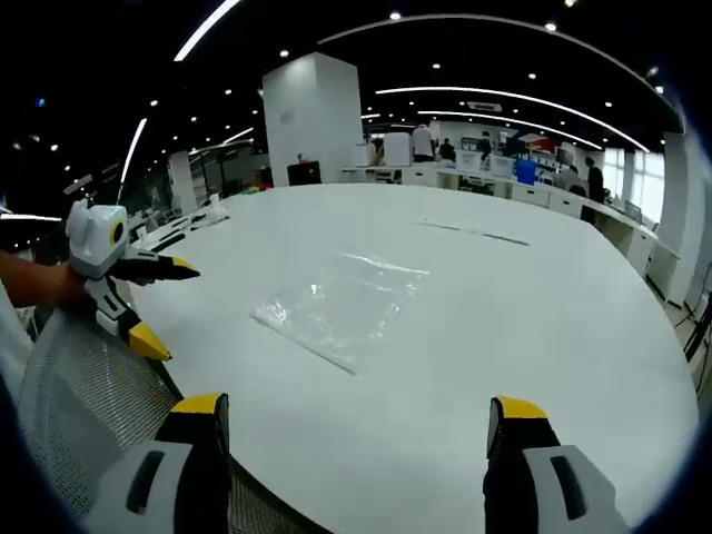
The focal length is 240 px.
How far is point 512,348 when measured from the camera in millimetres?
209

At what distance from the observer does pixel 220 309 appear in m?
0.299

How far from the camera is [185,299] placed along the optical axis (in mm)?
324

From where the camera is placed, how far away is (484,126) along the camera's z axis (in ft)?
13.045

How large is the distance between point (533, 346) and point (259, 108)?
5445mm

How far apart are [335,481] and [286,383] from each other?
104 millimetres

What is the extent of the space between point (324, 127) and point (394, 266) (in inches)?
97.12

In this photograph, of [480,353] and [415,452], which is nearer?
[415,452]

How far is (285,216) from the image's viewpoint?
694 mm

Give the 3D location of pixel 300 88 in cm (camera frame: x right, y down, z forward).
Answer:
(-61.9, -216.5, 189.2)

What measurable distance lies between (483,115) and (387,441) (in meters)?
6.123

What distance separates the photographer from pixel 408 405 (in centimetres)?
17.4

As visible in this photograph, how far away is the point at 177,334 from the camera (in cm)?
25.3

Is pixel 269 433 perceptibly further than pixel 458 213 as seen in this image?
No

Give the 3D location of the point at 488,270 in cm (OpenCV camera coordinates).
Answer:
(22.2, -2.0, 35.0)

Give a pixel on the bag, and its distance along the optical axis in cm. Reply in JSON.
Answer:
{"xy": [333, 306], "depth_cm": 29.7}

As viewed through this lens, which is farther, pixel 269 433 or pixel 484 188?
pixel 484 188

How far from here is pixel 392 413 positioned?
170 mm
